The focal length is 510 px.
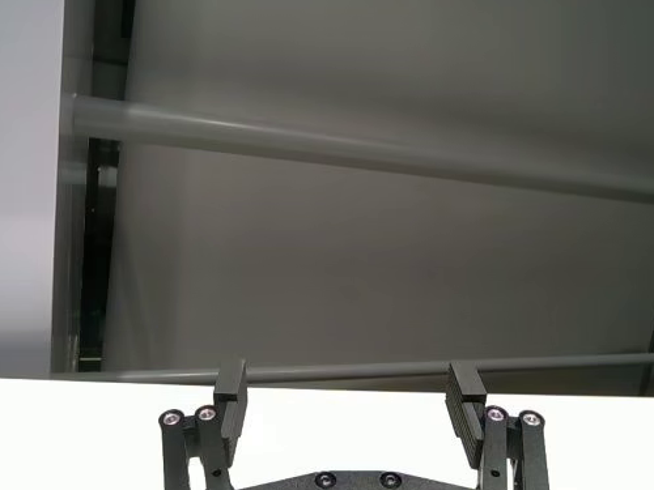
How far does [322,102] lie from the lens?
0.88 meters

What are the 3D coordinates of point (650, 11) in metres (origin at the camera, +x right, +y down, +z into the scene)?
(0.685, -0.496, 1.073)

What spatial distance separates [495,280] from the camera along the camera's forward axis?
43.68 inches

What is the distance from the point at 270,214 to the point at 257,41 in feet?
0.95

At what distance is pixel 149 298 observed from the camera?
872 millimetres

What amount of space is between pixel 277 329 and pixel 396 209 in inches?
12.60

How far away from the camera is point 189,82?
2.652 ft

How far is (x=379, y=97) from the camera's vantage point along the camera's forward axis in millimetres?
918

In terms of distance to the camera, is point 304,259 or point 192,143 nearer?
point 192,143

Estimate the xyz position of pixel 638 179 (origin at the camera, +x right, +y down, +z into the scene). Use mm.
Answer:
(555, -116, 909)

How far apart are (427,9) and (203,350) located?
2.400 feet

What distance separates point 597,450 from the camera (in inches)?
18.12

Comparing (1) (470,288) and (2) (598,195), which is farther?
(1) (470,288)

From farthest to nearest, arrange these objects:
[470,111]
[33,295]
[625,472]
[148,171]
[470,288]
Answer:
[470,288]
[470,111]
[148,171]
[33,295]
[625,472]

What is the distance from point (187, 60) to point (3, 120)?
42.1 cm

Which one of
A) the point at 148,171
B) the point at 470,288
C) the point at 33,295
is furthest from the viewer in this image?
the point at 470,288

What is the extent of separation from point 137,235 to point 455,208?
0.60 meters

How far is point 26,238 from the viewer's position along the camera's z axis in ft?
1.50

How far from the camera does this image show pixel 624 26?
1.06 metres

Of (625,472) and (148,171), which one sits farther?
(148,171)

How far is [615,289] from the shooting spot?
4.077ft

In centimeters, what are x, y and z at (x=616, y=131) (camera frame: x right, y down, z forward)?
(63.9, -25.1, 112.5)

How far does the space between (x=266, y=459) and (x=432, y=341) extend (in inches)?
30.05
